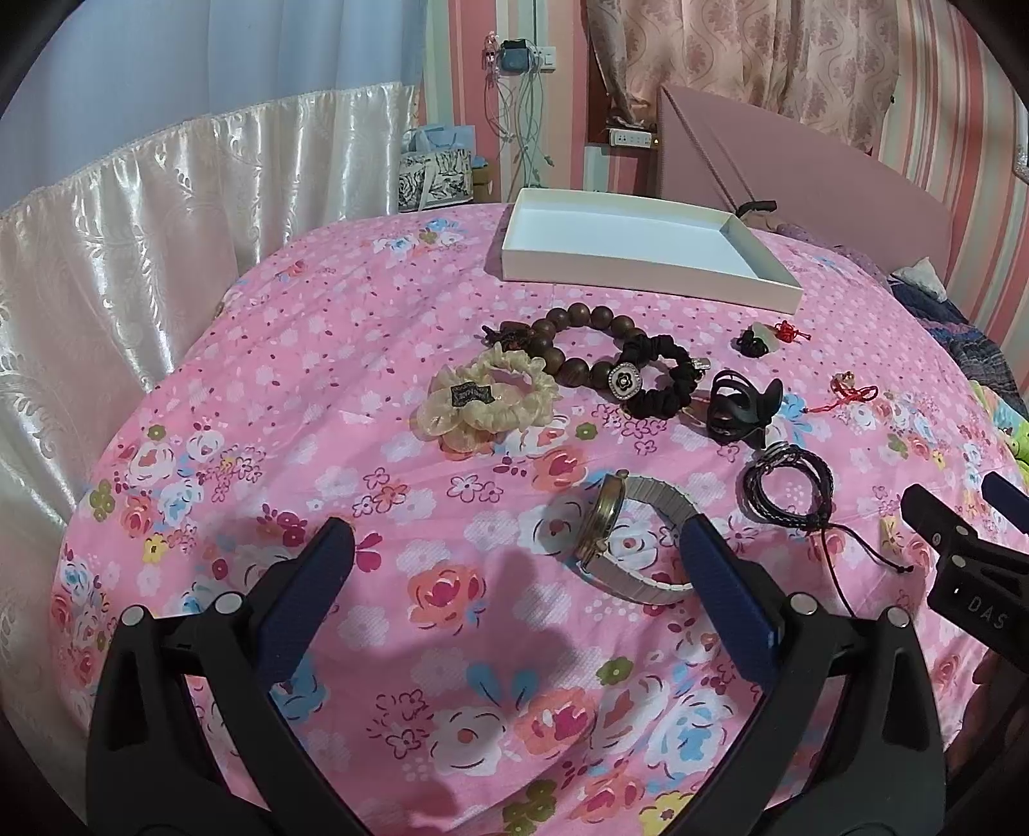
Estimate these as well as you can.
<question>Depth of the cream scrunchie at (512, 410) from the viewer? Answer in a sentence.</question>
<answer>The cream scrunchie at (512, 410) sits about 9.4 in away.</answer>
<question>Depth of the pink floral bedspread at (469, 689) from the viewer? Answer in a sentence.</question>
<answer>The pink floral bedspread sits about 5.5 in away.</answer>
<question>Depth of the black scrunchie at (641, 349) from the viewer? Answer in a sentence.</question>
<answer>The black scrunchie at (641, 349) sits about 10.5 in away.</answer>
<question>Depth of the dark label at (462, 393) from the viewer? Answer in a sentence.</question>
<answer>The dark label at (462, 393) sits about 9.7 in away.</answer>
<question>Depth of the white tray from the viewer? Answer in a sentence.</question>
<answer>The white tray sits about 18.0 in away.</answer>
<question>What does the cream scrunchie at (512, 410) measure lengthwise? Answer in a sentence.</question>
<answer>My estimate is 3.5 in.</answer>
